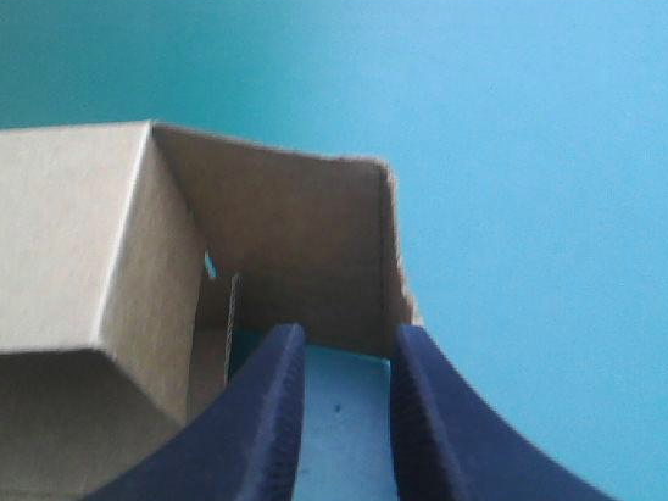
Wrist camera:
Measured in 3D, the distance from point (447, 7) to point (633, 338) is 32.4 cm.
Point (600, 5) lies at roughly 52.5 cm from the camera.
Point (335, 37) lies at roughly 52.6 cm from the camera.
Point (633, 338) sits 38.5 cm from the camera.
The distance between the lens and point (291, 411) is 10.4 cm.
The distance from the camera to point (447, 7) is 53.4 cm.
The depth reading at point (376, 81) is 49.9 cm.
